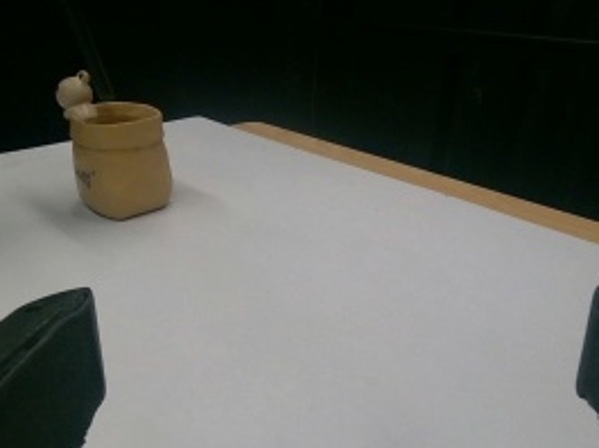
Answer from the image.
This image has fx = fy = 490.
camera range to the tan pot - 0.377 metres
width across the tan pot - 0.073 metres
